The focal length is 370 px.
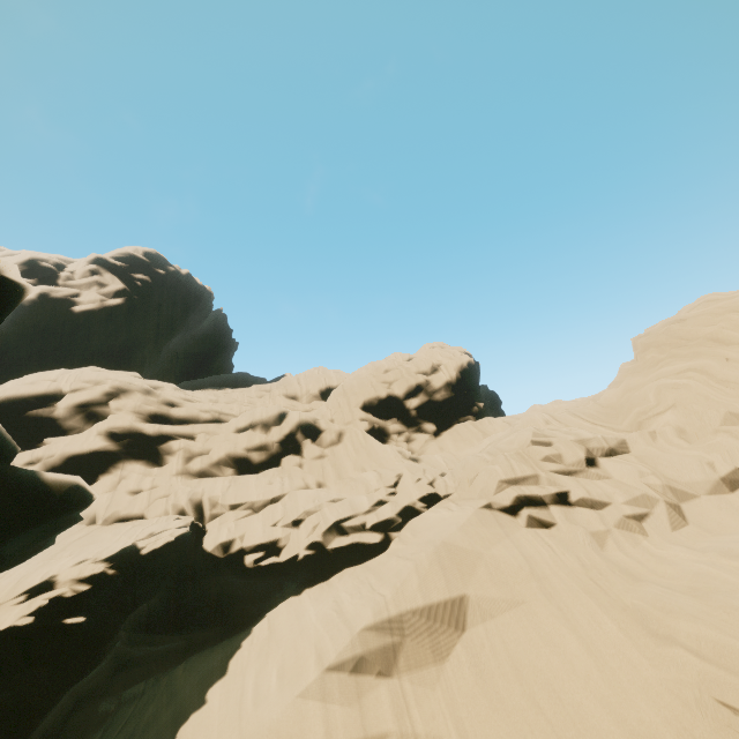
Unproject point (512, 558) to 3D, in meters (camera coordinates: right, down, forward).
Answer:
(5.21, 6.90, 13.51)

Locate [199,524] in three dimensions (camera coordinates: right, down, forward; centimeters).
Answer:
(-919, 838, 1994)

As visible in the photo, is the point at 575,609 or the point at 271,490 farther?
the point at 271,490

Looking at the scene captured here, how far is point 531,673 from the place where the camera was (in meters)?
11.0

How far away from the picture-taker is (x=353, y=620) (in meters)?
12.5

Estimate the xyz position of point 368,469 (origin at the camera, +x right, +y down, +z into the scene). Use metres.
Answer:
(-0.04, 6.28, 23.23)

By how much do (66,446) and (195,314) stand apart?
144ft

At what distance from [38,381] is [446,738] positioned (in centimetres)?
3382

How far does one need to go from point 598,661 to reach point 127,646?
73.2 ft

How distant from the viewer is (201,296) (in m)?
62.1

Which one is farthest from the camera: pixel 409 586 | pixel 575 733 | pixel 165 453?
pixel 165 453

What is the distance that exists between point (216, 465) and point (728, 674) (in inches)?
979

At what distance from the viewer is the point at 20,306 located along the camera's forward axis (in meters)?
40.1

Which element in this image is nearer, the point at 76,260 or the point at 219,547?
the point at 219,547

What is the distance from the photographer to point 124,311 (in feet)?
149

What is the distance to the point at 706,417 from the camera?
628 inches

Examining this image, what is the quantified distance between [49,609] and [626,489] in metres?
22.6

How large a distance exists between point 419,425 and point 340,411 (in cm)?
670

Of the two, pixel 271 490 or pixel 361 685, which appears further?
pixel 271 490

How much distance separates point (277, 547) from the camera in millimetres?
18047

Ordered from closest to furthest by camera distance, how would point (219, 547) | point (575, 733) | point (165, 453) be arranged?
point (575, 733) → point (219, 547) → point (165, 453)

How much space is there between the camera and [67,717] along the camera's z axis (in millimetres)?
17734

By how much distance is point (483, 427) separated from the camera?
29875mm
